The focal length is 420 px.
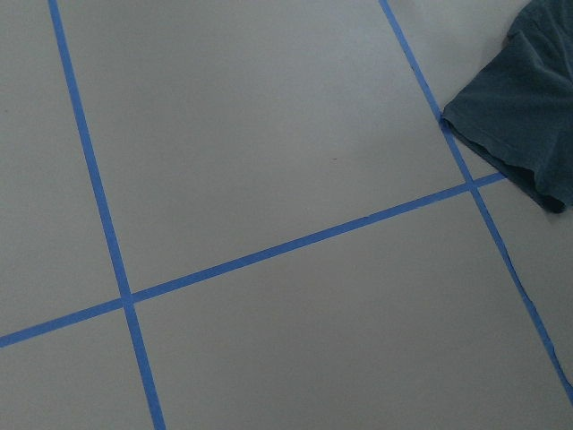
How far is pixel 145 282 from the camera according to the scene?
42.4 centimetres

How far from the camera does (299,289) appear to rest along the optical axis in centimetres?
43.7

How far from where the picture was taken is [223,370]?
40.9 cm

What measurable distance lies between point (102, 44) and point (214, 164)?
0.201 m

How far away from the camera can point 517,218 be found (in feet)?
1.585

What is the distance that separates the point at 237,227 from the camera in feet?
1.470

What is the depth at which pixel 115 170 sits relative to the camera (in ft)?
1.481

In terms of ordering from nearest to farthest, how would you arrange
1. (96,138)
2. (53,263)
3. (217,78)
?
(53,263), (96,138), (217,78)

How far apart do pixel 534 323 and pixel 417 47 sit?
0.359 meters

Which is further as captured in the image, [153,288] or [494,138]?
[494,138]

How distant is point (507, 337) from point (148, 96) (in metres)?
0.478

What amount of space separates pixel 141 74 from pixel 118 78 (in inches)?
1.00

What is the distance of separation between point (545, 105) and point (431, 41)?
16.4 centimetres

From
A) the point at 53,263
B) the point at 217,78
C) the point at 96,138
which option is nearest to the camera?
the point at 53,263

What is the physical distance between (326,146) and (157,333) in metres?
0.273

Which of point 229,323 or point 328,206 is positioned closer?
point 229,323

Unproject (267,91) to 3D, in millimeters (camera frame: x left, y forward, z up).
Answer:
(23, 495, 149)

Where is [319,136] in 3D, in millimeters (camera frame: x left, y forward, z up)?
(-38, 486, 94)

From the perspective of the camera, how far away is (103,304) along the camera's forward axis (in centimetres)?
41.5

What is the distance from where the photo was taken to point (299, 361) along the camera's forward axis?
418 mm

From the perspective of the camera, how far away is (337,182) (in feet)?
1.553

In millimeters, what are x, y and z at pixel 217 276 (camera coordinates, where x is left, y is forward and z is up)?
(73, 433, -61)
